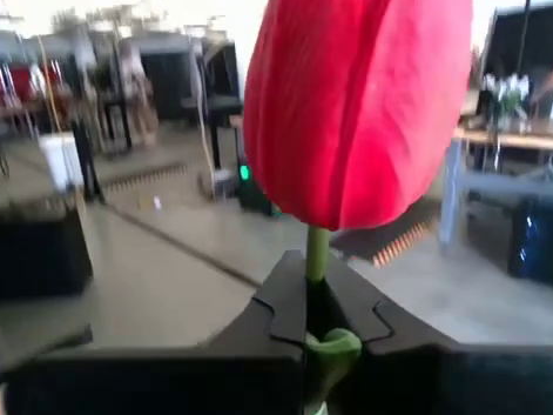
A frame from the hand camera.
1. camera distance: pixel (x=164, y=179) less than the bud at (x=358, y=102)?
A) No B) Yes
A)
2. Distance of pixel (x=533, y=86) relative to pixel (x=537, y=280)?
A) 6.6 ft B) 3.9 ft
B)
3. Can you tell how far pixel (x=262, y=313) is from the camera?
0.2 ft
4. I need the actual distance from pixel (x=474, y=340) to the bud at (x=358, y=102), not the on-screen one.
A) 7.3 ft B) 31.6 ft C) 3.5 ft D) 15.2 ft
A)
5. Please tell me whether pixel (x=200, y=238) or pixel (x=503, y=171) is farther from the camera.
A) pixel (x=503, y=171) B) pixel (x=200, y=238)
B)
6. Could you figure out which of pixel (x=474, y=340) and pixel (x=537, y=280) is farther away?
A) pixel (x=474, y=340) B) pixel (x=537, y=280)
B)
